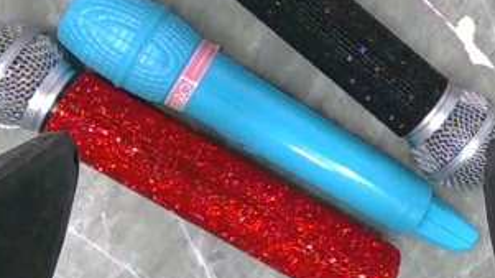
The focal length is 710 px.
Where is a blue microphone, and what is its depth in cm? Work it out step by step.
Location: (142, 48)
Edges: (70, 7), (475, 232)
Size in pixels = sqrt((475 - 70)^2 + (232 - 7)^2) = 463 px
True size: about 23.2 cm
Depth = focal length * true size / size in pixels = 710 * 23.2 / 463 = 35.6 cm
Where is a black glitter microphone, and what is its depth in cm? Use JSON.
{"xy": [433, 114], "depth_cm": 34.9}
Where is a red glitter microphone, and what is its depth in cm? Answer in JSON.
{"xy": [20, 86], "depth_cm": 32.3}
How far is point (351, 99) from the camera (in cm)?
38.6
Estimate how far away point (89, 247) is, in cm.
36.4
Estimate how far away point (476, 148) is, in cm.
34.2
